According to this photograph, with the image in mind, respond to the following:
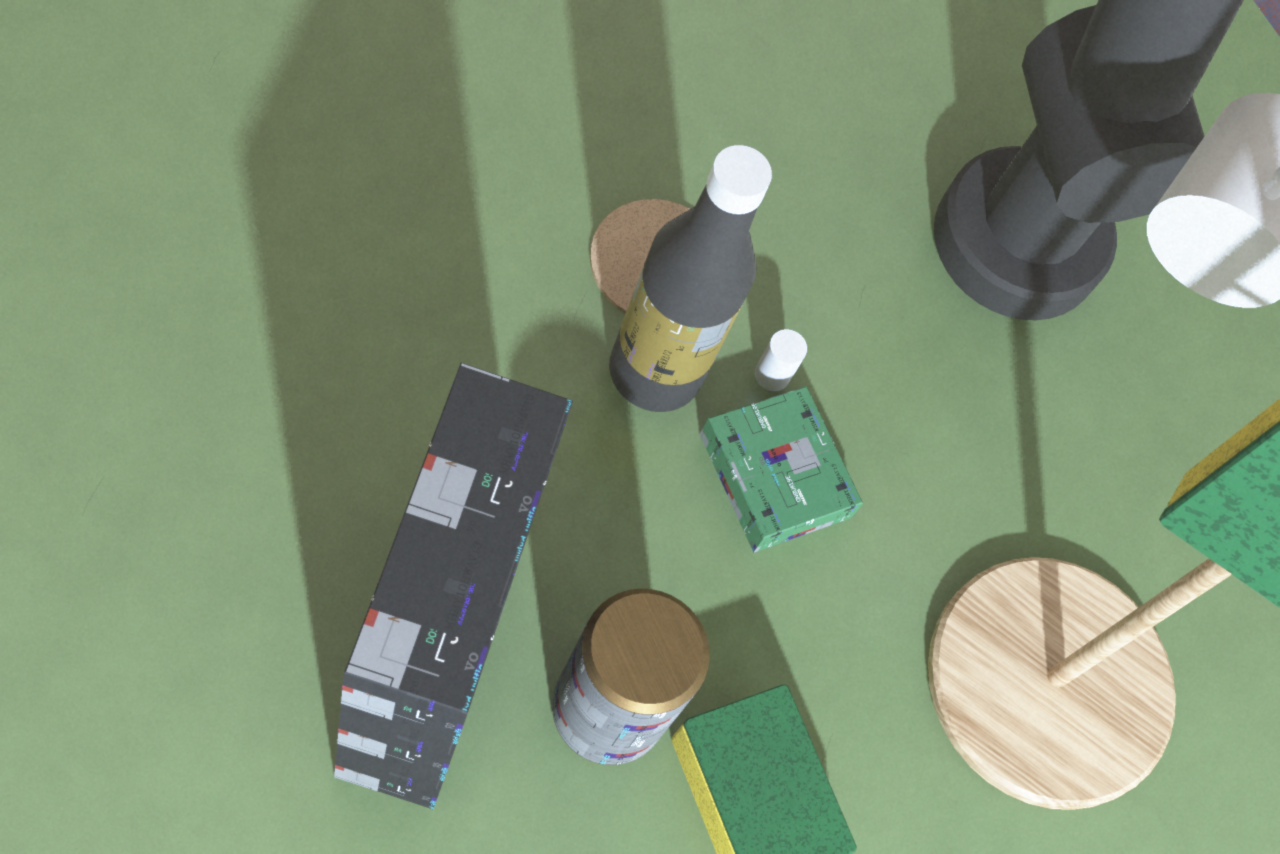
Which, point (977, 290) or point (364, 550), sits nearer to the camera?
point (364, 550)

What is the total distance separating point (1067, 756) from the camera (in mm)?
1008

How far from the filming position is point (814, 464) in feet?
3.415

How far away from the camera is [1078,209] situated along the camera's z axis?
102.4cm

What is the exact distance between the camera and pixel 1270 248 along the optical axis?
2.737 ft

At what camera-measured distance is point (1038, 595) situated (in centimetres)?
104.7

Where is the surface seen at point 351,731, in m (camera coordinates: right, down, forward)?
(-0.140, 0.148, 0.841)

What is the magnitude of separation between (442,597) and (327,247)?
1.199 ft

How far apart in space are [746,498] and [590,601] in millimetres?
111

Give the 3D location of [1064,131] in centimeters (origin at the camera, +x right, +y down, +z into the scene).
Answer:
(24.4, -17.0, 99.5)

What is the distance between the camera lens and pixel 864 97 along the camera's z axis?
1191 millimetres

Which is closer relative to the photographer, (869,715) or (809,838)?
(809,838)

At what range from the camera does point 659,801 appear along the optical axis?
96.8cm

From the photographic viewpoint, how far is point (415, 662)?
0.760m

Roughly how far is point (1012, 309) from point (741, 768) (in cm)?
37.1

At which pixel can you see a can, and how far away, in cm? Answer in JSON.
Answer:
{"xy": [629, 676], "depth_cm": 86.7}

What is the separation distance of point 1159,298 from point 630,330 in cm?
39.1
